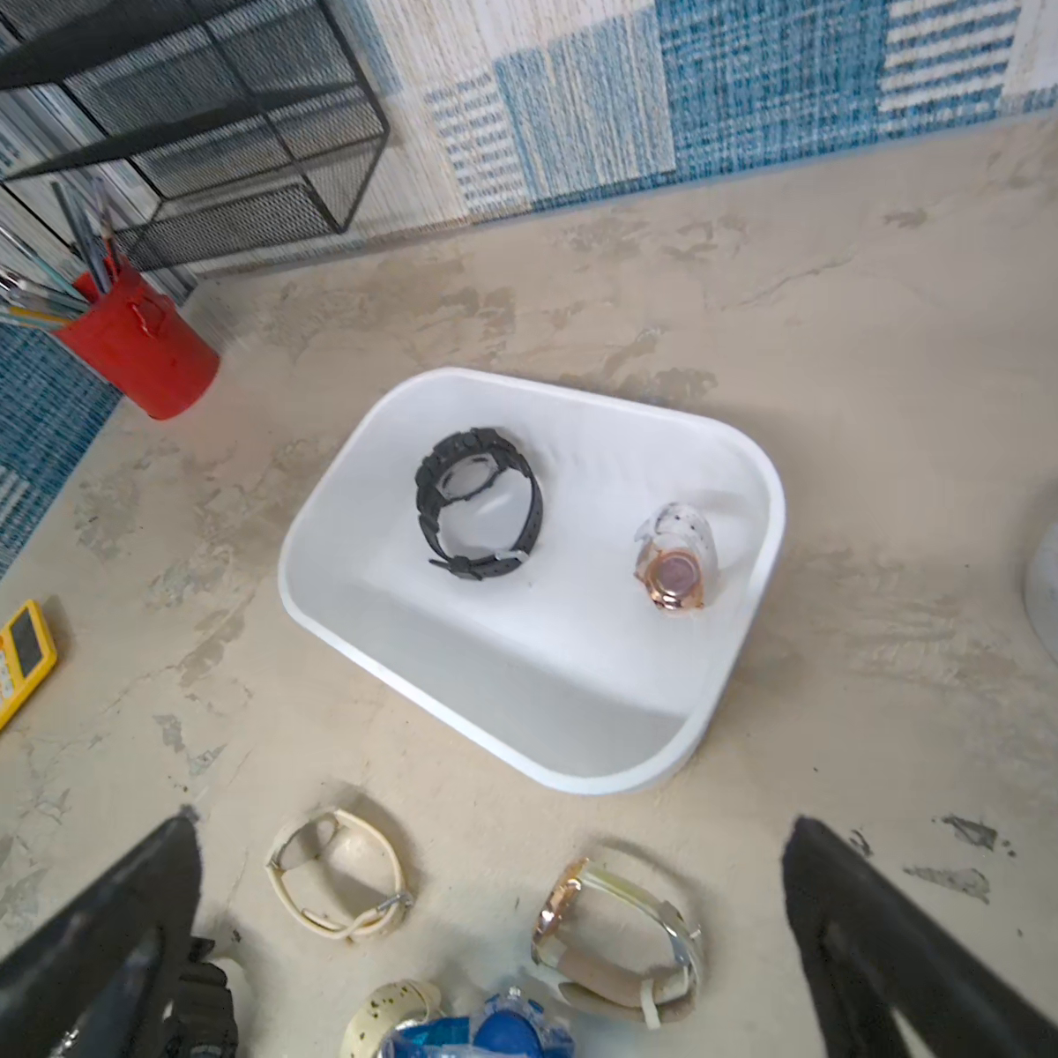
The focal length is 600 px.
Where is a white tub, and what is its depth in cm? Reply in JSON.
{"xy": [582, 681], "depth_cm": 30.5}
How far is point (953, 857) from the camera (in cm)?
21.9
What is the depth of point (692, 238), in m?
0.437
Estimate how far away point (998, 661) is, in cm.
24.2
